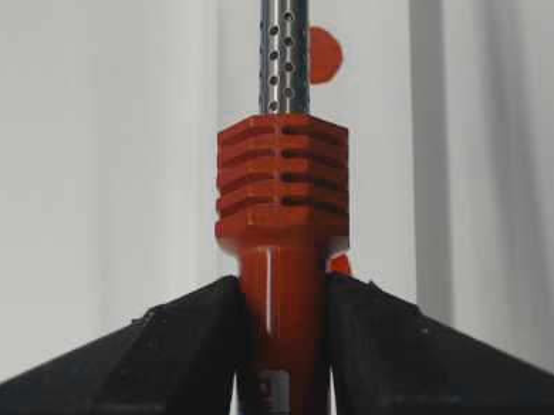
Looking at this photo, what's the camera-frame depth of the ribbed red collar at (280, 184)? 155 mm
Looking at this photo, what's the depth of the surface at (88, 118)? 281 mm
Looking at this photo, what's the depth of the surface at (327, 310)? 155 mm
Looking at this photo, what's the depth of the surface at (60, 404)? 85 mm
